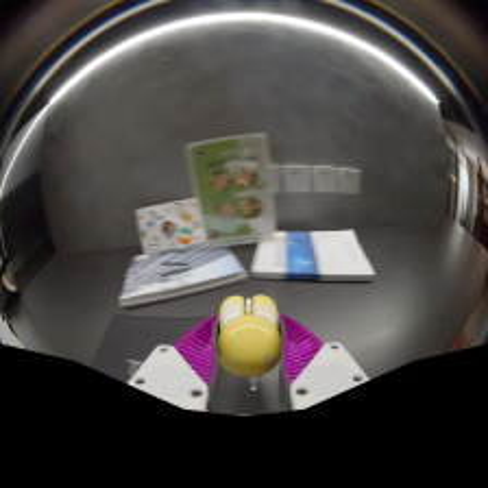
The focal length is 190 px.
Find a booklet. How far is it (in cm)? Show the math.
Pixel: (232, 181)
Edge pixels: (197, 195), (268, 185)
Apparent size = sqrt((268 - 197)^2 + (195 - 185)^2) = 72 px
Actual size ≈ 19.9 cm
Distance from the camera = focal length * actual size / apparent size = 190 * 19.9 / 72 = 52.5 cm
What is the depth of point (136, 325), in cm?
30.7
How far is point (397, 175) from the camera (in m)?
0.561
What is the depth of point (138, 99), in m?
0.412
